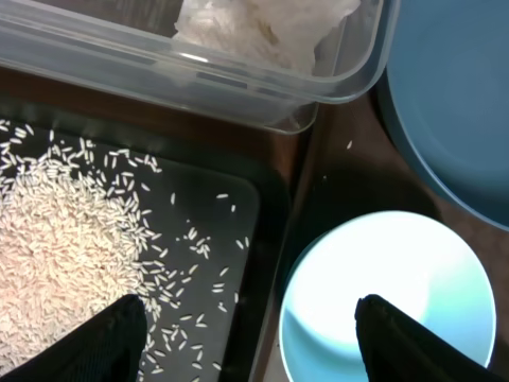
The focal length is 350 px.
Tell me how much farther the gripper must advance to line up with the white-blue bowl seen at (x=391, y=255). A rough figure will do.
4 inches.
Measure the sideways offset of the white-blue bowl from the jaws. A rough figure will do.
4 inches right.
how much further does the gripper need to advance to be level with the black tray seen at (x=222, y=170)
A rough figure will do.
5 inches.
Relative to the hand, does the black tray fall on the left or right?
Left.
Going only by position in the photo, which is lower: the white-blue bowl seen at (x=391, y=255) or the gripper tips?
The gripper tips.
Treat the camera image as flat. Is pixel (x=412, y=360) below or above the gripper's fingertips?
Below.
